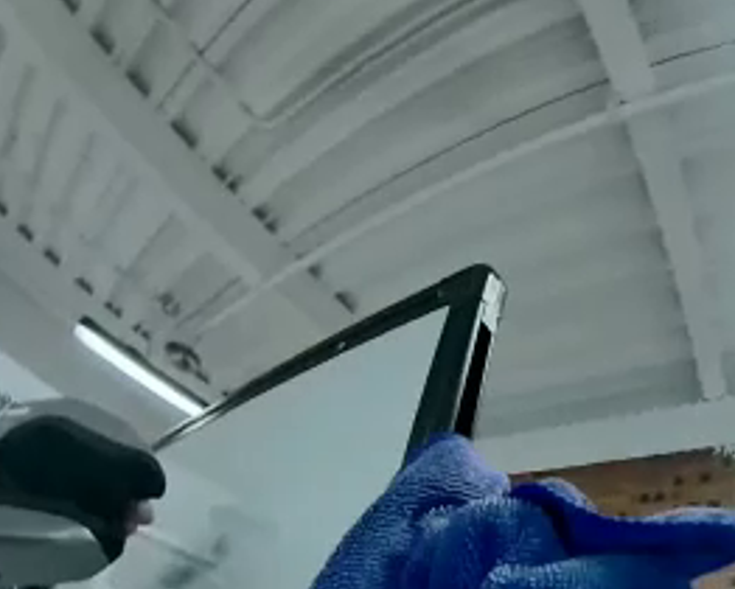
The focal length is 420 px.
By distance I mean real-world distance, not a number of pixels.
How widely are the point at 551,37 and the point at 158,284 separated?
7.179 feet

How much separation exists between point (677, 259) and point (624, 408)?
0.79 m

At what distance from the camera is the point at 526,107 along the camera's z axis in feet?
4.12

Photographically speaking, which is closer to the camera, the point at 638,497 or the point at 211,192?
the point at 638,497

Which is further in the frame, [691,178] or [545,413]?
[545,413]

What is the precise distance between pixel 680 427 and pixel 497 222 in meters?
1.12

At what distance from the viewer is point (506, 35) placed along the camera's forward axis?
1.14 meters

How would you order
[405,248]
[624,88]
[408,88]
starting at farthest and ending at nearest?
[405,248] > [408,88] > [624,88]

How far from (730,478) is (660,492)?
286mm

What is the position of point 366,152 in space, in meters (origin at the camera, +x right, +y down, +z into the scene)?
(-0.018, -0.493, 1.568)

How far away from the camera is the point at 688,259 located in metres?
1.14

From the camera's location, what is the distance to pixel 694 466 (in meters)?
1.19

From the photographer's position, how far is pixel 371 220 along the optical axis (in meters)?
1.71

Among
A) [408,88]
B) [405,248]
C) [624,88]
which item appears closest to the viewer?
[624,88]

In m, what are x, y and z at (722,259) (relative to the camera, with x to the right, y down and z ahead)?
(1.198, -0.200, 1.173)

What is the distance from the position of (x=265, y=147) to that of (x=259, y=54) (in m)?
0.34

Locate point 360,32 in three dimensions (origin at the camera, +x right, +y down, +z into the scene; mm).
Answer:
(-62, -776, 1281)

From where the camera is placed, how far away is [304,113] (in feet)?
5.05

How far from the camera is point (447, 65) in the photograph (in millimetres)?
1261

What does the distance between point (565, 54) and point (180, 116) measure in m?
1.36

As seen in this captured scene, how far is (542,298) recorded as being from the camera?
1.67 meters

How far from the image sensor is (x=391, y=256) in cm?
183.6
